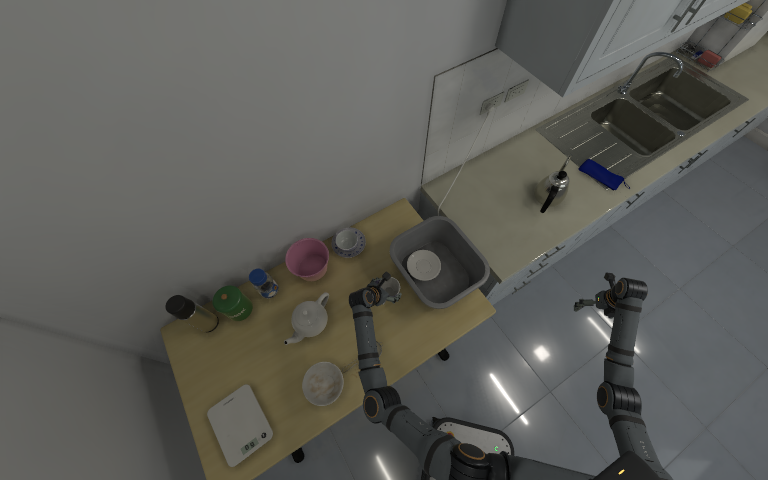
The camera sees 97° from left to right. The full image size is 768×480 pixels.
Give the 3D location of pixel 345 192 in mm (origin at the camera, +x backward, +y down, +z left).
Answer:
(-1434, -199, 161)

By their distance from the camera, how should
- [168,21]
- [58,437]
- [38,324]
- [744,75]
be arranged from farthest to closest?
1. [744,75]
2. [38,324]
3. [58,437]
4. [168,21]

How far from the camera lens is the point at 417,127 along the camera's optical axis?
4.482 feet

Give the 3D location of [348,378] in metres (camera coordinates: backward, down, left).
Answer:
(-1.314, 0.531, 0.136)

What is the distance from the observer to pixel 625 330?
3.287 feet

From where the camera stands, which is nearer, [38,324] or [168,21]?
[168,21]

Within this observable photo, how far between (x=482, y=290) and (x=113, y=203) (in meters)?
1.505

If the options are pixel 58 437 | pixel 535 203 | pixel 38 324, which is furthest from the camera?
pixel 535 203

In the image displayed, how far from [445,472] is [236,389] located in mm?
873

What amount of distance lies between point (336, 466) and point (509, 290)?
4.597 feet

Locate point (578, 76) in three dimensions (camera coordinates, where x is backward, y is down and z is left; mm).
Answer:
(-1061, -507, -603)

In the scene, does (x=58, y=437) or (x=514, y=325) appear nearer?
(x=58, y=437)

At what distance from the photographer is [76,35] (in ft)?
2.029

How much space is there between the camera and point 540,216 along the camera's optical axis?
1.628 m

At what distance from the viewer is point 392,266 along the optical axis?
5.031ft

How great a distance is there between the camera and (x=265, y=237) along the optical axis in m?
1.369

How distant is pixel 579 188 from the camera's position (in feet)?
5.581

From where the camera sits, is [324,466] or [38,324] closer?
[38,324]

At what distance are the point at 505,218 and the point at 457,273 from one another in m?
0.375

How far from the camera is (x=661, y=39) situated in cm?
119.1

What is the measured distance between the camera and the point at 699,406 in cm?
198.8

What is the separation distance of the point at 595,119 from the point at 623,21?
1.262 metres

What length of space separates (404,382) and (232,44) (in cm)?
190.6
